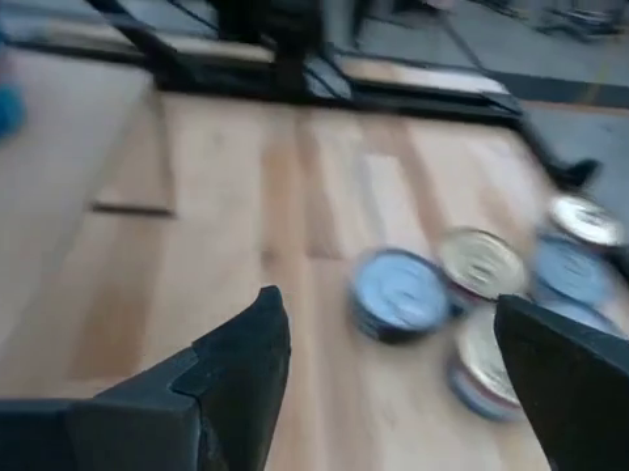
Between the surface at (106,310) and the surface at (450,202), how much farther out is the latter? Roughly is fine.
=> about 16 centimeters
Depth difference? the surface at (186,92) vs. the surface at (346,353). Roughly is fine.
=> about 25 centimeters
Out of the surface at (439,378) and the surface at (313,141), which one is the farther away?
=> the surface at (313,141)
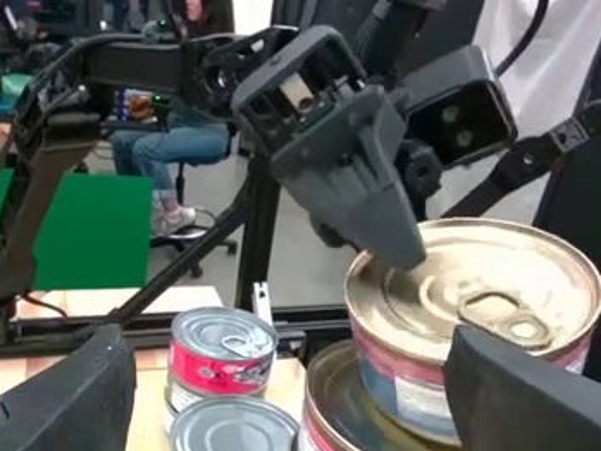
Between the surface at (140,381) and the surface at (464,28), how much farther out is the latter? Roughly is fine.
=> about 267 centimeters
Depth difference? the surface at (422,123) vs. the surface at (362,448). Roughly is fine.
=> about 11 centimeters
Out of the surface at (402,42) and the surface at (216,179), which one is the farther away?
=> the surface at (216,179)
